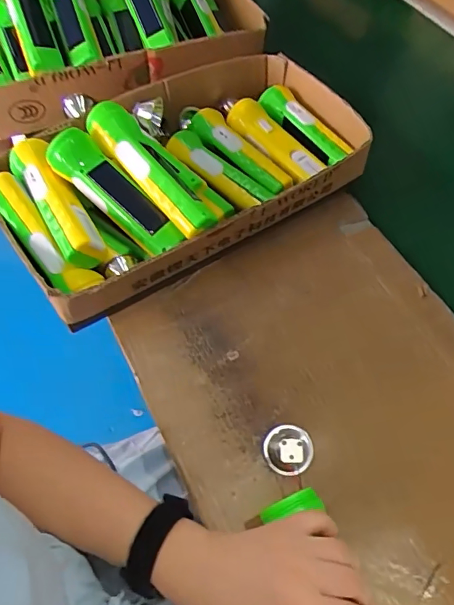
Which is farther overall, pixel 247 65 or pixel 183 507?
pixel 247 65

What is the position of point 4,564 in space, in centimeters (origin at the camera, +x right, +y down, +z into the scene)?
(-11.9, 13.9, 25.2)

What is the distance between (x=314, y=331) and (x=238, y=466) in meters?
0.166

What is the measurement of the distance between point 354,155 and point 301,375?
0.258 m

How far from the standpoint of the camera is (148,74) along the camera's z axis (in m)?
0.654

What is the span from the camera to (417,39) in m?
0.820

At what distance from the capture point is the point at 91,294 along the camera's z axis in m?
0.453

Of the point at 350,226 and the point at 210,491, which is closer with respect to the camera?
the point at 210,491

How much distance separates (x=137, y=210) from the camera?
19.18 inches

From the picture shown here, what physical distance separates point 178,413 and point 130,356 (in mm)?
81

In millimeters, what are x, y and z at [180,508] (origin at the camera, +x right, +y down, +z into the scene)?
(-36, 161, 369)

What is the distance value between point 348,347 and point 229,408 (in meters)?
0.142

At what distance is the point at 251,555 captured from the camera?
334mm

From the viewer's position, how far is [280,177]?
0.562 m

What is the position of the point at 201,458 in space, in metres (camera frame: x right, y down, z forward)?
(-0.024, 0.143, 0.436)

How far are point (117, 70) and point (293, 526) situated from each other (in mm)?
590

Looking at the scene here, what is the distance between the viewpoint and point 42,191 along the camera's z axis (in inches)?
19.24

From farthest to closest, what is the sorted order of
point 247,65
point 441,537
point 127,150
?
point 247,65
point 127,150
point 441,537

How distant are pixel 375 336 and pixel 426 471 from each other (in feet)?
0.461

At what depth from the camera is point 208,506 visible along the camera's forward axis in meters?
0.421

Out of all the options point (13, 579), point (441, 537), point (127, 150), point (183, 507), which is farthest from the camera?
point (127, 150)

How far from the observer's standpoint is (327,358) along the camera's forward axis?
0.494 meters

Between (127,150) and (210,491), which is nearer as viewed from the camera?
(210,491)
